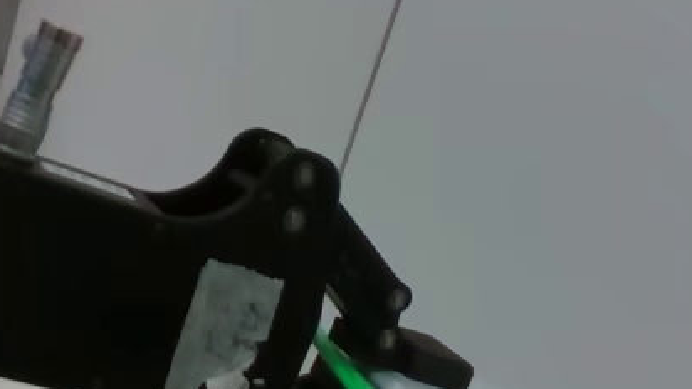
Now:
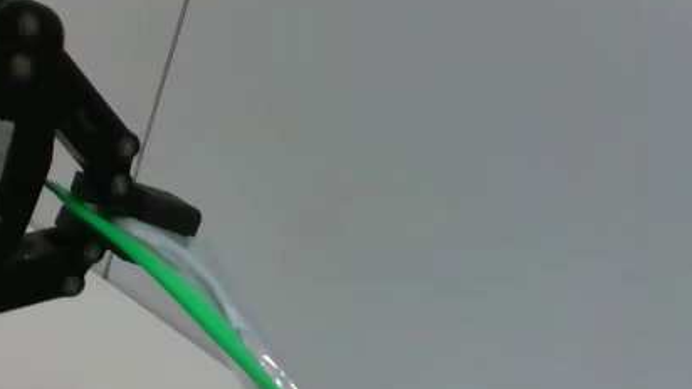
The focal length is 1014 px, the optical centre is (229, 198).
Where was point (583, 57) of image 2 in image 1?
out of view
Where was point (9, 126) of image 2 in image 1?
[278, 284]
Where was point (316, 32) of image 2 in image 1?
[518, 125]
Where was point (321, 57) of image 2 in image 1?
[524, 152]
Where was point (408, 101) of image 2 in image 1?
[630, 203]
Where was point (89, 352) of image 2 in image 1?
out of view
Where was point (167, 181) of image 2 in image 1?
hidden
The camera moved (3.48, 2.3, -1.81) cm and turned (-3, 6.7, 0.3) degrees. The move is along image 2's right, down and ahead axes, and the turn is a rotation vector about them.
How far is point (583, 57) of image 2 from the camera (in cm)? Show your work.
In image 1: out of view, so can't triangulate
Depth by eye ≈ 40.9 cm
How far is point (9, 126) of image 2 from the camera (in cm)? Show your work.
In image 1: (278, 284)
Lens distortion: small
Without the rotation = (278, 284) rotated by (3, -6.7, -0.3) degrees = (160, 231)
Shift in x = 160 - 9 = 151 px
Pixels from centre = 160 - 229 = -69 px
Depth = (focal length × move right - pixels from centre × move ahead) / shift = (1014 × 3.48 - (-69) × (-1.81)) / 151 = (3528.72 - 124.89) / 151 = 3403.83 / 151 = 22.5 cm
